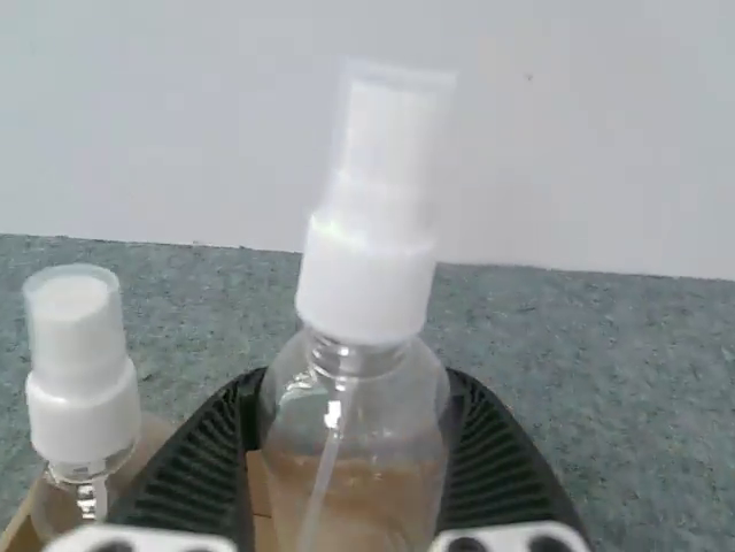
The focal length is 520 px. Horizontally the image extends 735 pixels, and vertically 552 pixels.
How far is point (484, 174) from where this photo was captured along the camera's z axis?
33.8 centimetres

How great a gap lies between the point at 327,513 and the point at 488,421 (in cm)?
4.2

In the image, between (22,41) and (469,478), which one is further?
(22,41)

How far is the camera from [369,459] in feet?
0.356

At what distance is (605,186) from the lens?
345 millimetres

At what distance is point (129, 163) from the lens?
0.332 metres

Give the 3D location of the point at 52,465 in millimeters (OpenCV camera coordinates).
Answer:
(-93, 54, 148)

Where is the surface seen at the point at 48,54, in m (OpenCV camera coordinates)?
(-0.183, -0.124, 0.289)

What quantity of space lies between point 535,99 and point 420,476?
0.256 m

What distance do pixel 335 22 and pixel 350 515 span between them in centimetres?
25.1

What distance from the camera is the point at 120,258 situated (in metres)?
0.365

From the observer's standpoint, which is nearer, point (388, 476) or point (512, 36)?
point (388, 476)

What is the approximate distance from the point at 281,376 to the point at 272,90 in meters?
0.233

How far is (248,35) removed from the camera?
28.3 cm

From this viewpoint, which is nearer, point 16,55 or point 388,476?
point 388,476

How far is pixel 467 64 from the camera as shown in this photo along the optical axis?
11.52 inches

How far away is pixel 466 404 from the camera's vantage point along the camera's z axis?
0.365 feet
